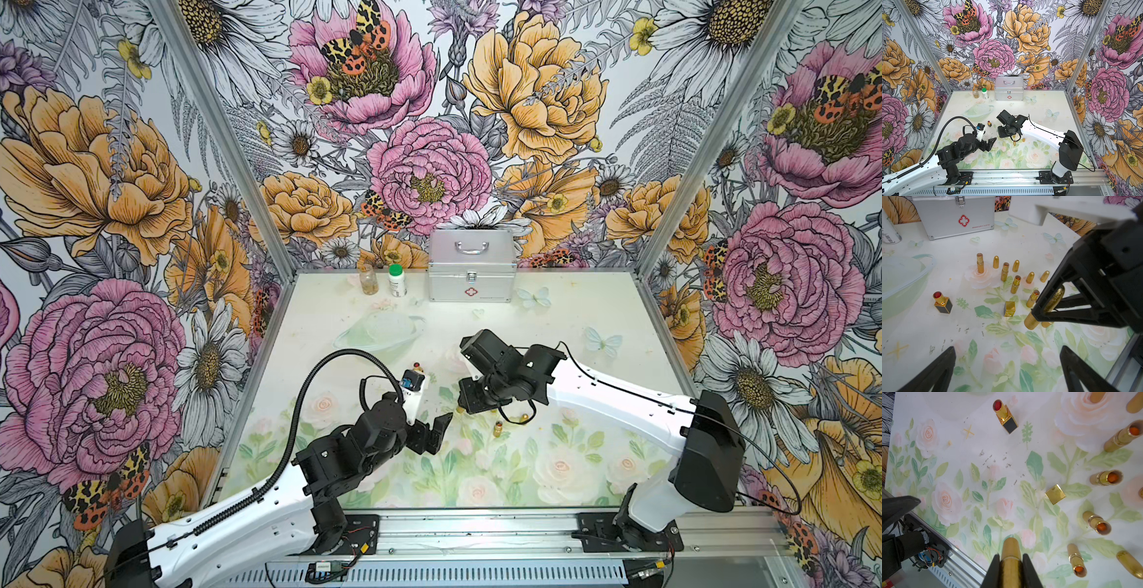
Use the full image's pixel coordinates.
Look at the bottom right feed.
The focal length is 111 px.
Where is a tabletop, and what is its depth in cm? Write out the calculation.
Position in the image: (961, 448)
Opposite edges: (887, 490), (1139, 490)
Apparent size = 1139 - 887 = 252 px
Real size ~ 66.8 cm
Depth = focal length * real size / apparent size = 111 * 66.8 / 252 = 29.4 cm
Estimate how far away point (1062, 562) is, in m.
0.21
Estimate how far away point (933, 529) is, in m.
0.33
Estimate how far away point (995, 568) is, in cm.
7.5
